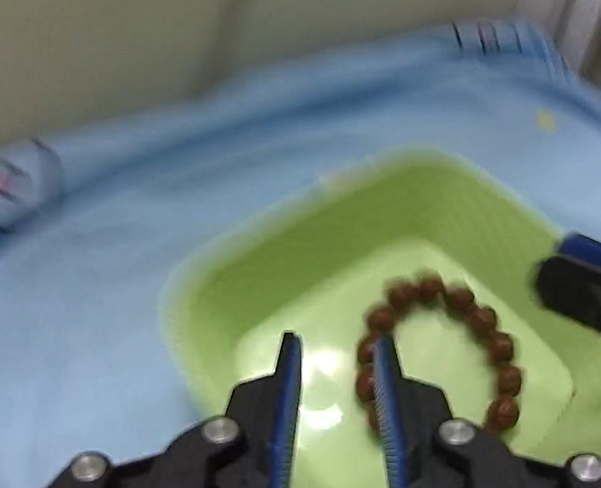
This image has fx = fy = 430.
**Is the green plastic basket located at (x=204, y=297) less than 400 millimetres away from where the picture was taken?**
Yes

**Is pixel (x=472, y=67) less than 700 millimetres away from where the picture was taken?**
Yes

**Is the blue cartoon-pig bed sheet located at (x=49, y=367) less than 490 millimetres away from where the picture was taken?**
Yes

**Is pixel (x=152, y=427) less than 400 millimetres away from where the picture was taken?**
Yes

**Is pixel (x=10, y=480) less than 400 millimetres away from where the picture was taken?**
Yes

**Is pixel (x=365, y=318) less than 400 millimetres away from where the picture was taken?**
Yes

